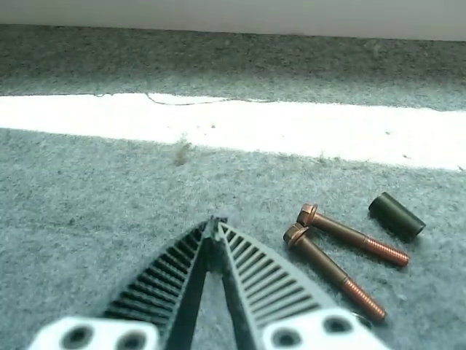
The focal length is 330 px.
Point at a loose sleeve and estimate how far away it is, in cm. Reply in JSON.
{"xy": [397, 215], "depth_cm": 22.5}
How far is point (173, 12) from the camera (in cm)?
41.0
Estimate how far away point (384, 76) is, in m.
0.356
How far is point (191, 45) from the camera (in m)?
0.400
